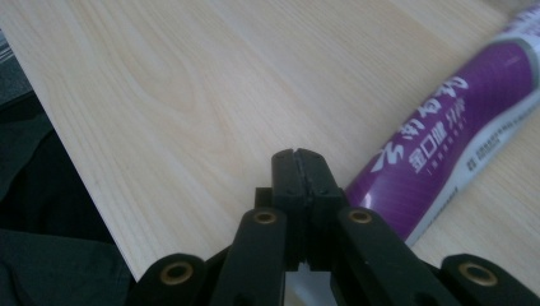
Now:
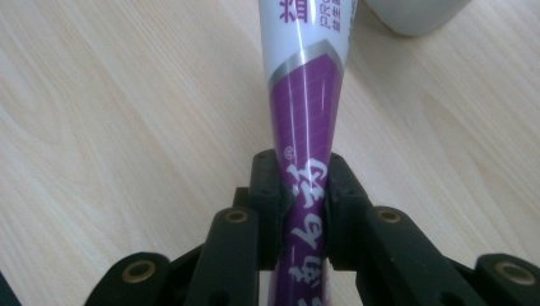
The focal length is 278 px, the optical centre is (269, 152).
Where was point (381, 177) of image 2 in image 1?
out of view
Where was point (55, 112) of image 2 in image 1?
[188, 80]
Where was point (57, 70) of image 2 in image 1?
[191, 42]
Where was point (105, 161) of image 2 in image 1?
[244, 126]
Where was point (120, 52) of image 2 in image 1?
[254, 22]
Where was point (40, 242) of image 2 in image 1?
[169, 224]
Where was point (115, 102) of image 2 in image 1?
[252, 67]
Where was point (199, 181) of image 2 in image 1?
[361, 144]
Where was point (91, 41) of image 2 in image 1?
[224, 14]
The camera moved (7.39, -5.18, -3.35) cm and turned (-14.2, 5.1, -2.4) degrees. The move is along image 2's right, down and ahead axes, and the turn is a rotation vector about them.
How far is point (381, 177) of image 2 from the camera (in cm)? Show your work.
Same point in image 1: out of view, so can't triangulate
Estimated depth ≈ 16.8 cm
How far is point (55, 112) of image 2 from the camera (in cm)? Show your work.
Same point in image 1: (188, 80)
Lens distortion: small
With the camera's turn undone = (188, 80) rotated by (14.2, -5.1, 2.4) degrees = (155, -9)
Disparity in y = -9 − 112 = -121 px
Pixels from centre = -9 − 152 = -161 px
Depth = (focal length × move down − pixels from centre × move ahead) / disparity = (278 × (-5.18) − (-161) × (-3.35)) / (-121) = (-1440.04 − 539.35) / (-121) = -1979.39 / (-121) = 16.4 cm
